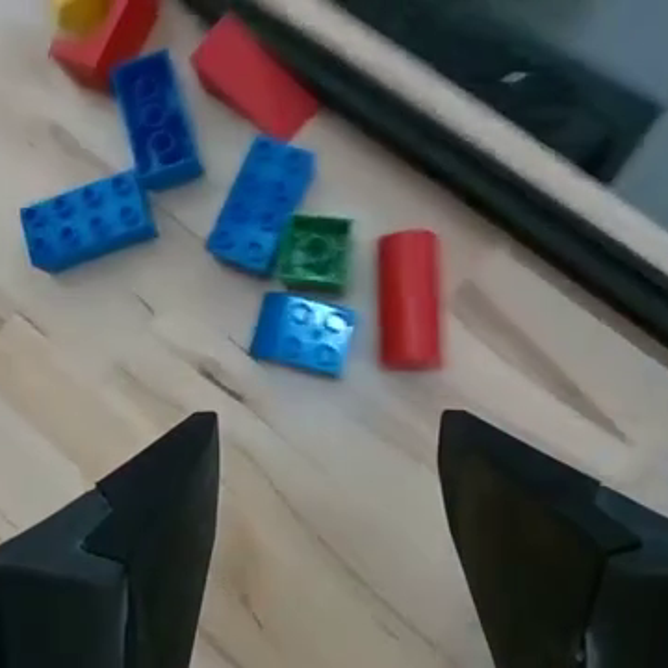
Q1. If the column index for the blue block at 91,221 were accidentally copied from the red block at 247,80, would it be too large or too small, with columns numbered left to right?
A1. too large

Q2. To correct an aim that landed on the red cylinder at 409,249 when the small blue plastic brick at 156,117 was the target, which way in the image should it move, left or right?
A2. left

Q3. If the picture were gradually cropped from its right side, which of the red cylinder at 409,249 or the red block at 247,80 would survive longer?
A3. the red block

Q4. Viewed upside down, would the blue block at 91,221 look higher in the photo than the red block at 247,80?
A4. yes

